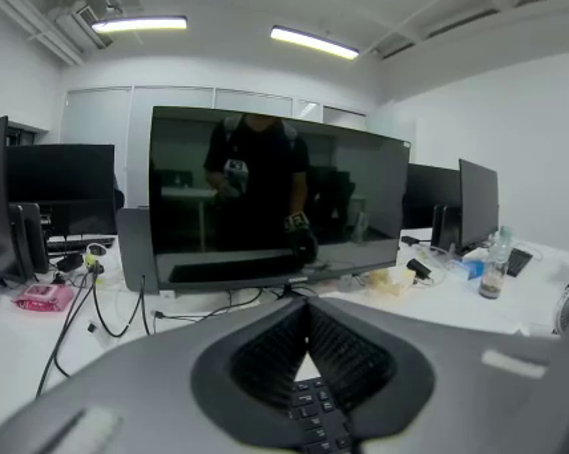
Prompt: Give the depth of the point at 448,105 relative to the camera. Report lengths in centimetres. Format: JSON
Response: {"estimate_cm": 187.4}

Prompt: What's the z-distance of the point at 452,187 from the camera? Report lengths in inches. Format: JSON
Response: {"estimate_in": 41.0}

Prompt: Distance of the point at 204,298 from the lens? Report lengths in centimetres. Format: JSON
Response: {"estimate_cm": 53.1}

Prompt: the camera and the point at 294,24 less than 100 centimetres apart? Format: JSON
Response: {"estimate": false}

